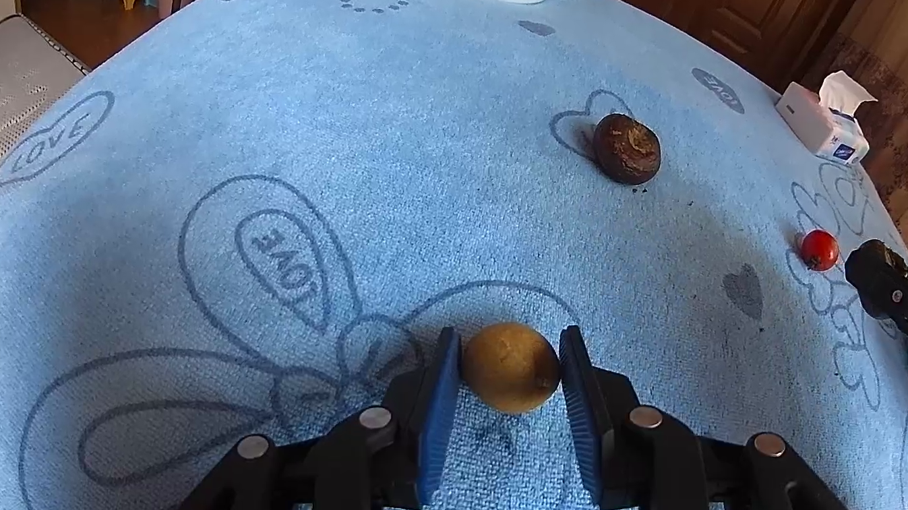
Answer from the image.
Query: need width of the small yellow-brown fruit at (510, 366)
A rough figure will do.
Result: 1 in
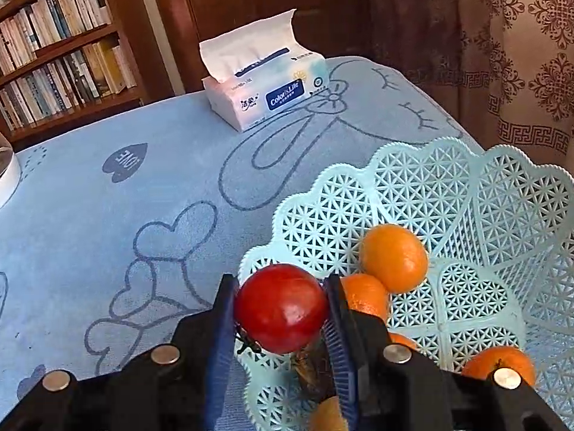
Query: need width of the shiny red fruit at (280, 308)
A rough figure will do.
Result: 1 in
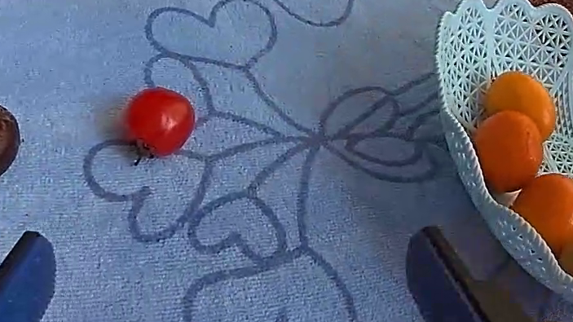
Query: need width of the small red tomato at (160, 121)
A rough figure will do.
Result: 1 in
